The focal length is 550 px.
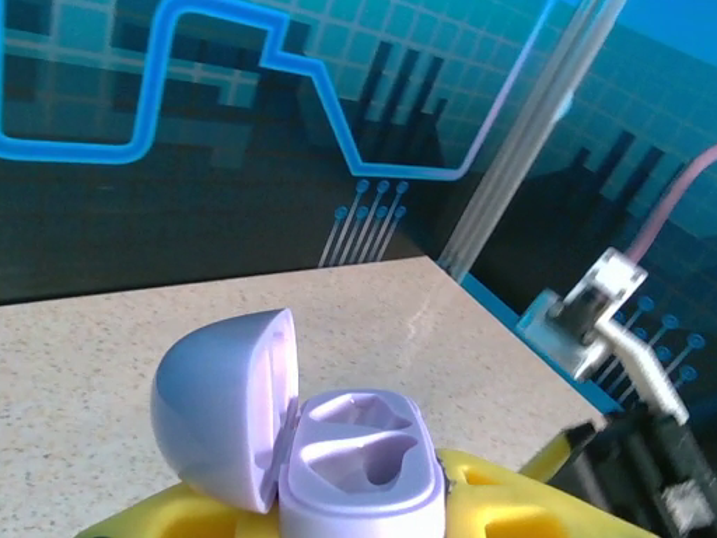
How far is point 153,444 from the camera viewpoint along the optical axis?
0.423 meters

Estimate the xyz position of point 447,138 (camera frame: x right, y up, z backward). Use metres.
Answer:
(0.118, 0.173, -0.728)

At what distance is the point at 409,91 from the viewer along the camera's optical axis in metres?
0.635

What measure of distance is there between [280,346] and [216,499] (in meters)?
0.027

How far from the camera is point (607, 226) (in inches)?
29.32

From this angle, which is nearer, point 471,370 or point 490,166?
point 471,370

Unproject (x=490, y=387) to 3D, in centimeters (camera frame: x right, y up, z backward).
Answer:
(16.0, -14.3, -65.4)

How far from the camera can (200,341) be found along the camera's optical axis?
6.7cm

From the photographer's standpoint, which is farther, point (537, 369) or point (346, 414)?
point (537, 369)

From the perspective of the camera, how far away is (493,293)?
0.886 meters

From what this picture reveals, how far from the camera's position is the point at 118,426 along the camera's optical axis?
16.74 inches

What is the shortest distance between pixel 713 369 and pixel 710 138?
0.920 ft

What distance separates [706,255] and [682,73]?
0.732ft

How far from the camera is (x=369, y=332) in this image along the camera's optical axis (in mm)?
654

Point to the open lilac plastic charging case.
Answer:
(360, 493)

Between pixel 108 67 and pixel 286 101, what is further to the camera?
pixel 286 101

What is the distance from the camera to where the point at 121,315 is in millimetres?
525

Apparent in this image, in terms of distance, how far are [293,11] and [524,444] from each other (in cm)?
49.6
